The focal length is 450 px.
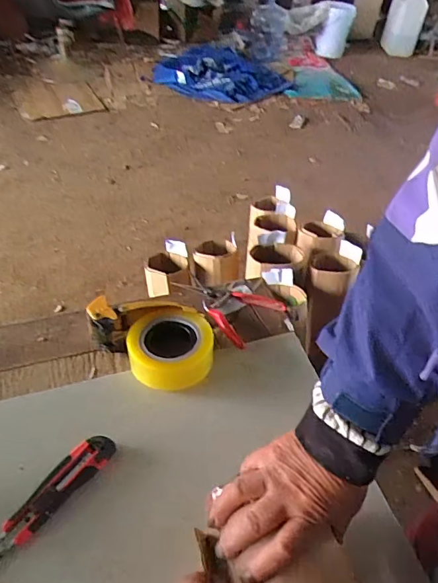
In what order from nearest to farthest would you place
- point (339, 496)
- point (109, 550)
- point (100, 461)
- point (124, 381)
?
1. point (339, 496)
2. point (109, 550)
3. point (100, 461)
4. point (124, 381)

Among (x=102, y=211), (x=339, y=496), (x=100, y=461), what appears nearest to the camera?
(x=339, y=496)

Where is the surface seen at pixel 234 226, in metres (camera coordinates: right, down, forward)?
(0.078, -0.328, 2.254)

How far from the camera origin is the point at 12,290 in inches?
69.64

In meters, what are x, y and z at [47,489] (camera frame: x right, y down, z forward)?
(-0.196, 0.226, 0.511)

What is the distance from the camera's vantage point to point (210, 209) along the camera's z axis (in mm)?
2211

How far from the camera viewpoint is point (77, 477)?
1.717ft

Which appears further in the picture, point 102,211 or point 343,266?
point 102,211

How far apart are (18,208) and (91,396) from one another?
173.5 centimetres

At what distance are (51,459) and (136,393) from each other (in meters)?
0.129

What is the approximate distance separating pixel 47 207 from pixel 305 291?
145.2 centimetres

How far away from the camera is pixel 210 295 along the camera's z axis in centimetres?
75.5

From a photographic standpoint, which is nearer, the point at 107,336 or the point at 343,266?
the point at 107,336

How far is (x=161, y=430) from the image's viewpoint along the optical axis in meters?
0.573

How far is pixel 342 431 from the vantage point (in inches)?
15.14

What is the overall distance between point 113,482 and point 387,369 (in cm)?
34.8

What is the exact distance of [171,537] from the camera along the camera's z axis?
50.4 cm

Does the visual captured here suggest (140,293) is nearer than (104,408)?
No

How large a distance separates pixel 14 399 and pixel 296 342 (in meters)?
0.413

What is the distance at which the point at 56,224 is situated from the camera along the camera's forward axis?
2010mm

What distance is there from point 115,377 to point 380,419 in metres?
0.377

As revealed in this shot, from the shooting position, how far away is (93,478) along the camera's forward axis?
525 mm

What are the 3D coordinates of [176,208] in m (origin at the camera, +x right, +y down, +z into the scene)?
(-0.205, -0.405, 2.185)
